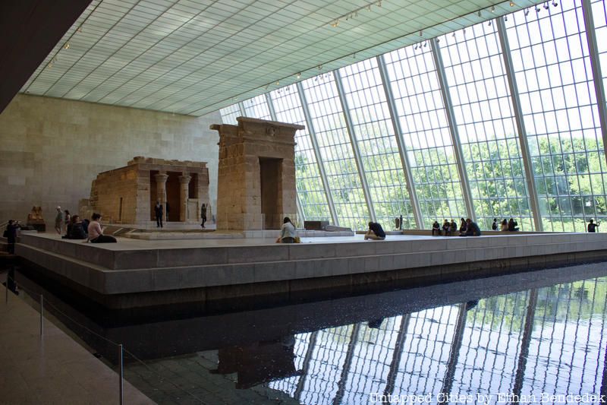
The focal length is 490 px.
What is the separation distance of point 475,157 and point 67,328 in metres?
25.8

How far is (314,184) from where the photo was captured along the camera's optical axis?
39.5 metres

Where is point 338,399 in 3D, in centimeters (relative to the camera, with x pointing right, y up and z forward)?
(35, -202, 504)

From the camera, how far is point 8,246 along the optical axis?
21250mm

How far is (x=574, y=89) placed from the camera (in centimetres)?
2420

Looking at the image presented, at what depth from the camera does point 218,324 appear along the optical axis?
8344 millimetres

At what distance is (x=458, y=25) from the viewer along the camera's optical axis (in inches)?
999

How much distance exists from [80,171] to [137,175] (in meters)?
14.2

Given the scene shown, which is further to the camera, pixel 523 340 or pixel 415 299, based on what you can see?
pixel 415 299

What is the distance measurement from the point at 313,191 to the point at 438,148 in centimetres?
1238

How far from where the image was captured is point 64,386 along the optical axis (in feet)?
15.4

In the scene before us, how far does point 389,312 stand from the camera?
9.52m

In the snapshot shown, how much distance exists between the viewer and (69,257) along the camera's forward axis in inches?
496

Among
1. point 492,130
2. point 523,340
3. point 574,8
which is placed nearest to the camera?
point 523,340

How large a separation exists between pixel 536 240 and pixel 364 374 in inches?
613

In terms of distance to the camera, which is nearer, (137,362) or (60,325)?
(137,362)

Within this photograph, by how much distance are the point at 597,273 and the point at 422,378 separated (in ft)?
44.7

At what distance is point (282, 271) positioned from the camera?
11.2 meters

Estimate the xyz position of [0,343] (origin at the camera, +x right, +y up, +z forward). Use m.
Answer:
(-3.81, -1.76, 6.17)

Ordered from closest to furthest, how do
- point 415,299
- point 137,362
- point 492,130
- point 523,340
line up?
1. point 137,362
2. point 523,340
3. point 415,299
4. point 492,130

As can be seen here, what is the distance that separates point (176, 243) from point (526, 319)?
9676 millimetres

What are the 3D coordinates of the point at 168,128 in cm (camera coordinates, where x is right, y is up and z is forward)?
(-1210, 664, 4388)
